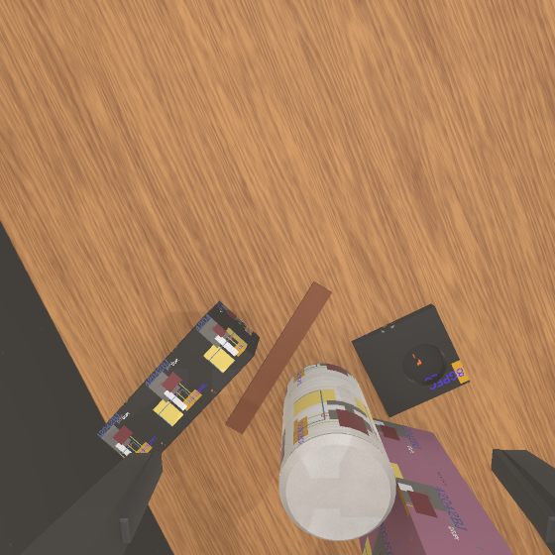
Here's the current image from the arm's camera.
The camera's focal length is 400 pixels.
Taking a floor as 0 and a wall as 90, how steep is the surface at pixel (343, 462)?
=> 0 deg.
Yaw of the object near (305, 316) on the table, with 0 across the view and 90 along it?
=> 59 deg.
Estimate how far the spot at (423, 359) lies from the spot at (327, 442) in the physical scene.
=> 149 millimetres.
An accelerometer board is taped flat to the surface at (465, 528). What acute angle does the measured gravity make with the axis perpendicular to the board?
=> 90 deg.
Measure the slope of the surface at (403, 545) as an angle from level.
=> 90 deg.
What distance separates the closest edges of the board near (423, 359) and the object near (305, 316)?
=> 36 millimetres.
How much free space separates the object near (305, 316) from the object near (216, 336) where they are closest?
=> 14 millimetres.
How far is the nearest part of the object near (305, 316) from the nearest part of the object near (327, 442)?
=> 10 millimetres.
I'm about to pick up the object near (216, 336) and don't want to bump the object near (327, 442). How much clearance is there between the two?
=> 43 millimetres.
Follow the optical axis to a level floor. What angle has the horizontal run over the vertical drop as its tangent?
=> 8 deg.
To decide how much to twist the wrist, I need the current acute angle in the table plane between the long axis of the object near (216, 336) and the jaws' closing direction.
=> 46 deg.
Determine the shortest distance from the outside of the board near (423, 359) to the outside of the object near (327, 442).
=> 10 millimetres.
